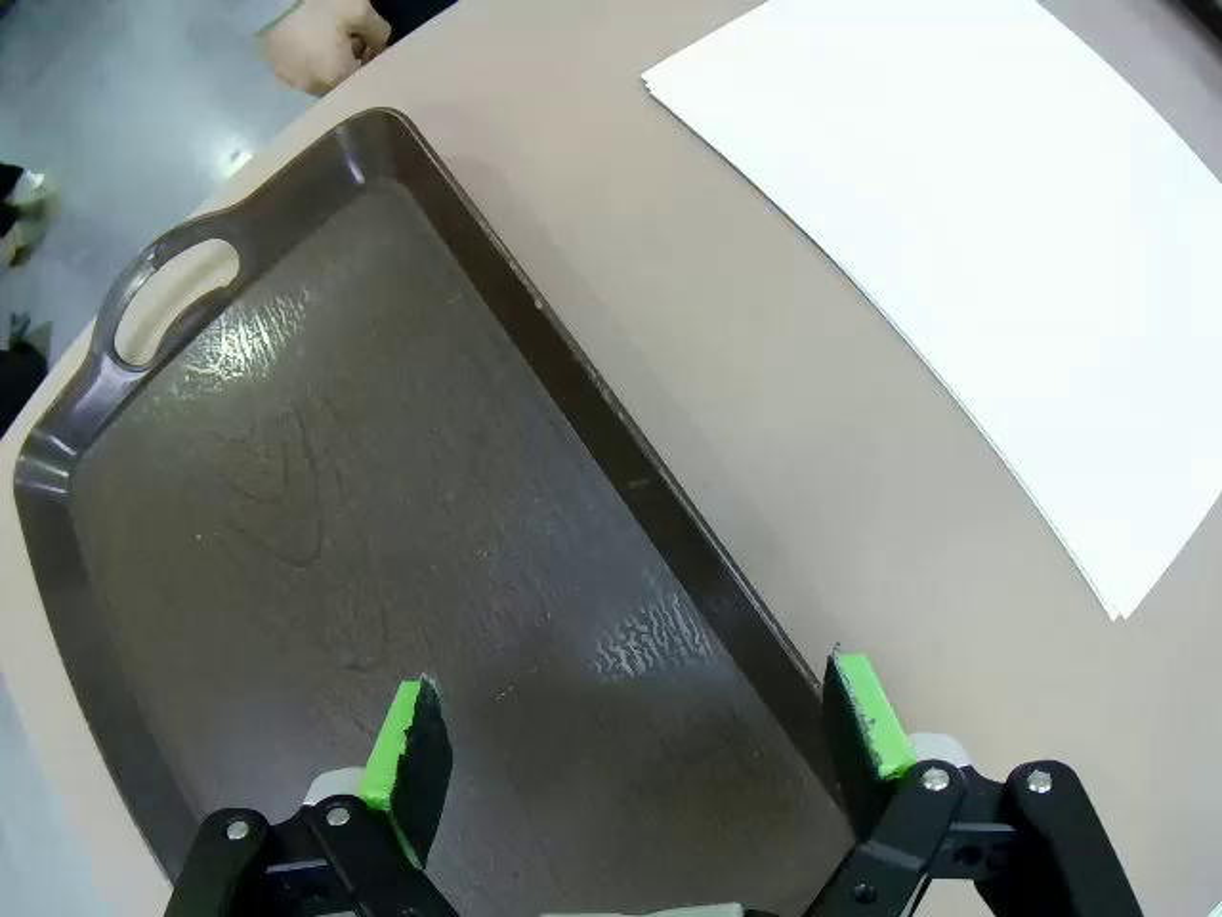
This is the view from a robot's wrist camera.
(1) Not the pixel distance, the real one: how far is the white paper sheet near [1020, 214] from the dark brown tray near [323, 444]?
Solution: Around 30.8 cm.
